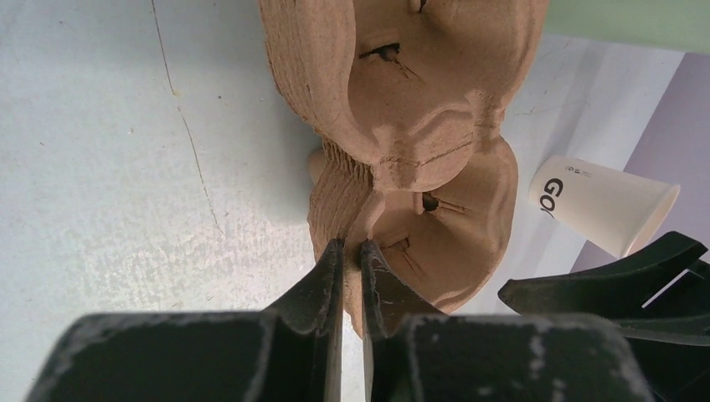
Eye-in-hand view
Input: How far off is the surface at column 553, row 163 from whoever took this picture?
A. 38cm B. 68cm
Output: A
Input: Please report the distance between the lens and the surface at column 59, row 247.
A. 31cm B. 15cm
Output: B
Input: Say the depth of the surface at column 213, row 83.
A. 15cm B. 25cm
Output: A
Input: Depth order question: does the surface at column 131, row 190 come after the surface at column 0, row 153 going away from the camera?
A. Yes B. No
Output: A
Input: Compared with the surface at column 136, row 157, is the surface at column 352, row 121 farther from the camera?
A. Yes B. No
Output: B
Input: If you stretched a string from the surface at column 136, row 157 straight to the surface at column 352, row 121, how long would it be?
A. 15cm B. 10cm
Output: B
